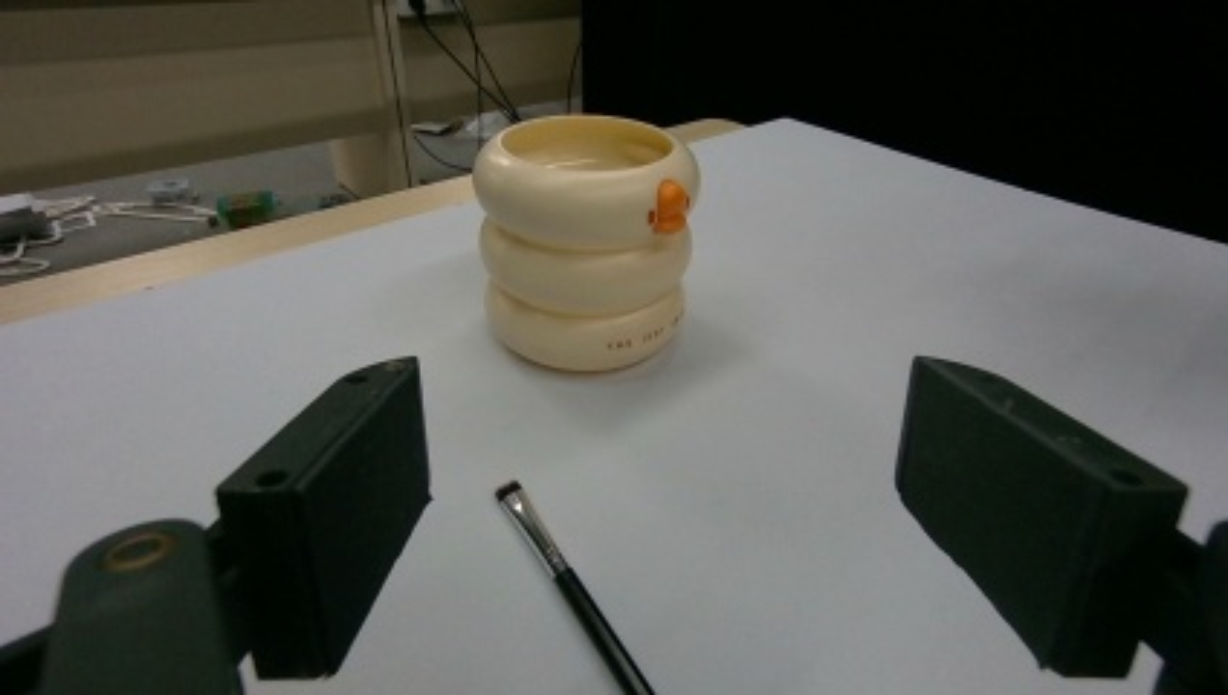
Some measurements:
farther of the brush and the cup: The cup.
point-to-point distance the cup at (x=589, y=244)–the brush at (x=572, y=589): 13 cm.
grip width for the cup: 10 cm.
